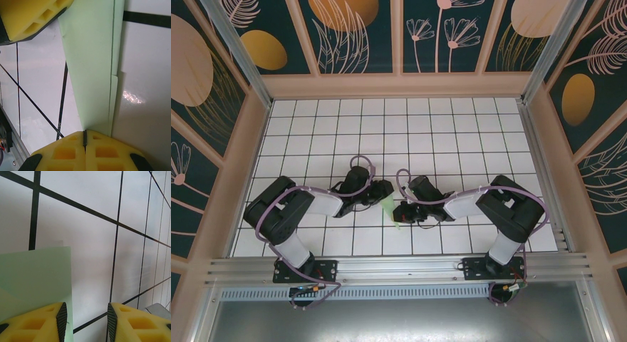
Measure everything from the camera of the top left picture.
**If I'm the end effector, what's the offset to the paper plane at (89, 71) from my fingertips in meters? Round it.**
0.00m right, 0.04m up and 0.01m forward.

